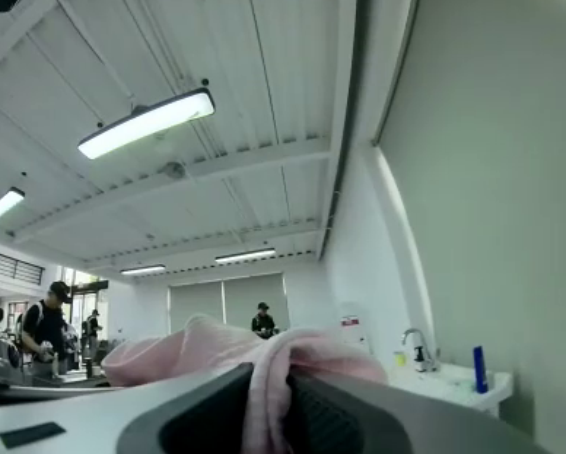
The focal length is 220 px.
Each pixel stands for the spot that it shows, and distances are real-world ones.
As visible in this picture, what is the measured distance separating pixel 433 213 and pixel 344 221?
166.5cm

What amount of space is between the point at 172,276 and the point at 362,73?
16.089 ft

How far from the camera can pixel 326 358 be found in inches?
3.88

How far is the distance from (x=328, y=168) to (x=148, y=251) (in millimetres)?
3852

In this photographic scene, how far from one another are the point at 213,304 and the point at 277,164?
3.608 metres

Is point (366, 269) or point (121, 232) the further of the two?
point (121, 232)

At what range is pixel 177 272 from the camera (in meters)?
4.579

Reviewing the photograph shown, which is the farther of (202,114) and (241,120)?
(241,120)

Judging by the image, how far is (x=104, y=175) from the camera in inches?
83.87

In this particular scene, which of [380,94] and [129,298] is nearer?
[380,94]

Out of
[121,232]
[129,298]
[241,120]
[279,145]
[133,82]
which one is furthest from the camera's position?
[129,298]

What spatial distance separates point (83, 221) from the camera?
2744mm

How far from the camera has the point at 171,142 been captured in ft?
5.560

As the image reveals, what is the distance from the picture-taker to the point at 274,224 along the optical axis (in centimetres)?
395.2

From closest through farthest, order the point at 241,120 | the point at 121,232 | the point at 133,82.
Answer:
the point at 133,82 < the point at 241,120 < the point at 121,232

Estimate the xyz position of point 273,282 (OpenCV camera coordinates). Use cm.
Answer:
(-20.9, 125.6, 484.8)

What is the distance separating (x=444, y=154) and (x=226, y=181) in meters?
2.287

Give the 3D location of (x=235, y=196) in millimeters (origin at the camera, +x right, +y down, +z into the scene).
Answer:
(-655, -433, 3020)

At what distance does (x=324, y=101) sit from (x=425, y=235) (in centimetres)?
140.7

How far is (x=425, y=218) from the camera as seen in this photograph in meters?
1.319

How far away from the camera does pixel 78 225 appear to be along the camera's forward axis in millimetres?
2812

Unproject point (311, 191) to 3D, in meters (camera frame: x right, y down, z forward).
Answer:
(0.412, -0.509, 3.185)

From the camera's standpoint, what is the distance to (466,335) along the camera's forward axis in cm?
90.6
